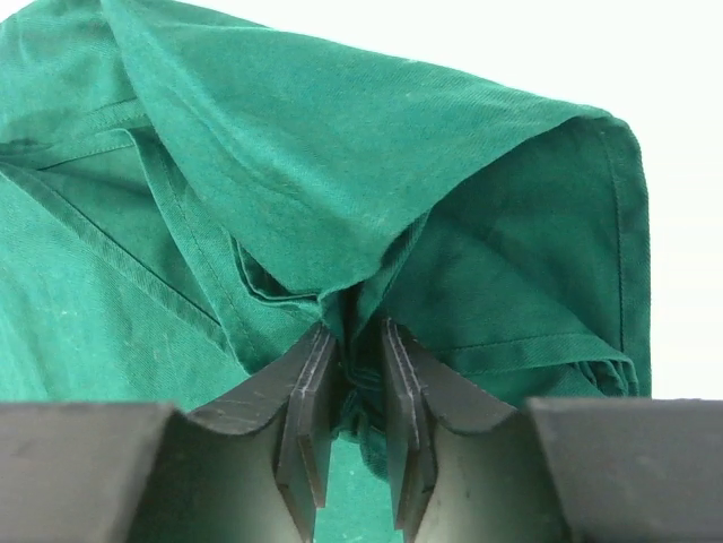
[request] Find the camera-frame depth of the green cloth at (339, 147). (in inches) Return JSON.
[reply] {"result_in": 5.0}
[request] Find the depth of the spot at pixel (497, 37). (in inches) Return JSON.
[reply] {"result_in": 5.4}
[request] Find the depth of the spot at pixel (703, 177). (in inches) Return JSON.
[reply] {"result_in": 5.0}
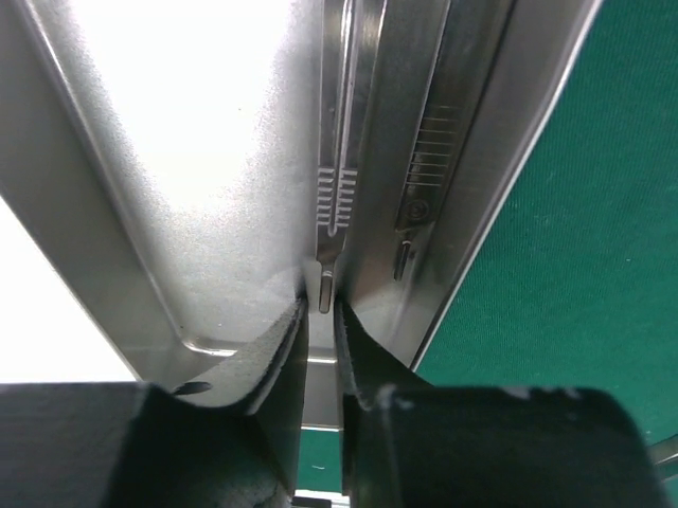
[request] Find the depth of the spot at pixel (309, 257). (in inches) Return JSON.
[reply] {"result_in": 5.1}
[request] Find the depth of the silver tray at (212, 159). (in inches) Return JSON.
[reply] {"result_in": 4.0}
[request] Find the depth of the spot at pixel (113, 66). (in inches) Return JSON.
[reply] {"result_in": 3.4}
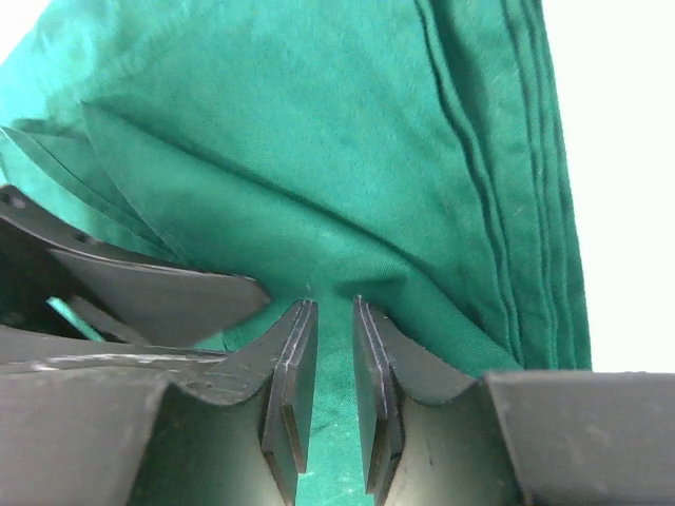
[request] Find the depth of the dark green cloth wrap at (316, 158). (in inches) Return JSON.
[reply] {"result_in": 5.9}
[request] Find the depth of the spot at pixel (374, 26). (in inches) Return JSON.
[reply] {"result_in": 4.8}
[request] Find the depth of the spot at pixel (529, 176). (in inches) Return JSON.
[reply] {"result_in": 4.3}
